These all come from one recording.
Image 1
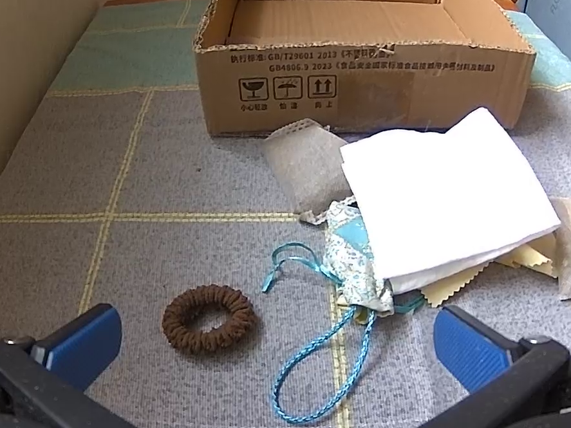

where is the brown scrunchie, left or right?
left

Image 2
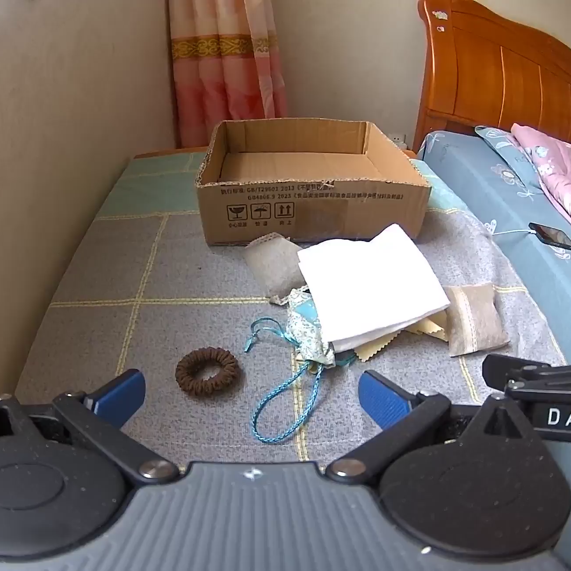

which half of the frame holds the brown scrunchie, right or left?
left

